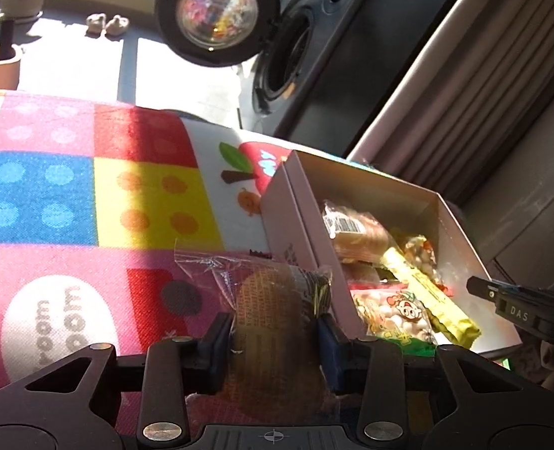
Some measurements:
Measured from the camera, the farther of the cardboard box at pixel [294, 222] and the colourful play mat at pixel [71, 212] is the cardboard box.
From the lens, the surface at [224, 118] is about 152.4 centimeters away.
In this image, the surface at [509, 233] is behind the surface at [29, 204] by roughly 45.1 centimeters.
Given the surface at [222, 333] and the surface at [446, 439], the farther one from the lens is the surface at [222, 333].
